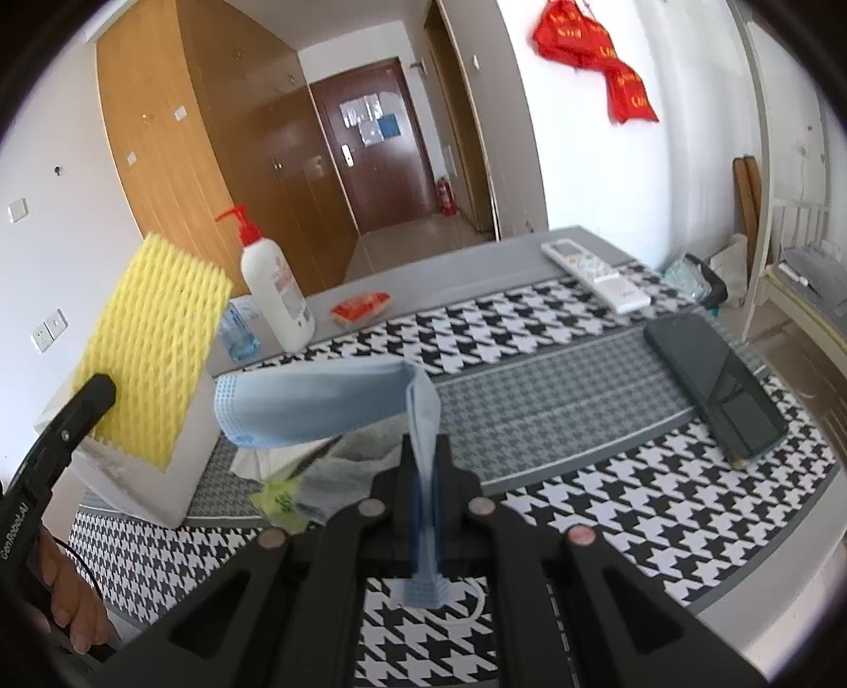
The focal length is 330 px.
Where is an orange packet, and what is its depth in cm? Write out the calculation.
Position in the image: (360, 307)
Endpoints: (335, 318), (389, 294)
Size in pixels = √((389 − 335)² + (318 − 294)²) = 59 px
Physical size ≈ 7.6 cm
Distance from the camera = focal length × physical size ÷ size in pixels = 330 × 7.6 ÷ 59 = 42.5 cm
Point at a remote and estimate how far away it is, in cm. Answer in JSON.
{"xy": [594, 272], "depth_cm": 32.2}
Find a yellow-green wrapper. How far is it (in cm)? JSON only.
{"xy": [277, 500], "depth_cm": 18.3}
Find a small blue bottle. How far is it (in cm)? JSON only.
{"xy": [238, 332], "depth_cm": 40.8}
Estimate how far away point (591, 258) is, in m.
0.352
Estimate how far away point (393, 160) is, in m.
3.156
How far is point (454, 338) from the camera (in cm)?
32.9
